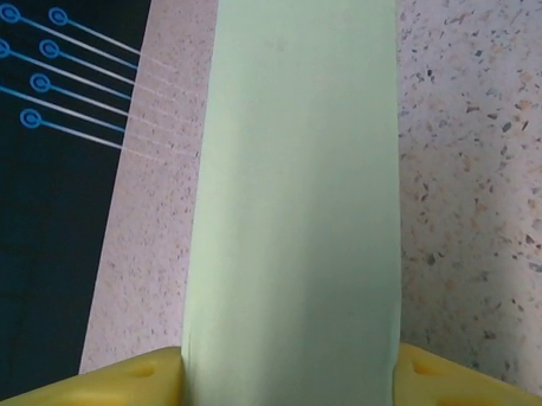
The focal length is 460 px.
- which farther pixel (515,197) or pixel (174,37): pixel (174,37)
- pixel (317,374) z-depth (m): 0.08
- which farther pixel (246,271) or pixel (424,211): pixel (424,211)
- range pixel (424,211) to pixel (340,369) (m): 0.10
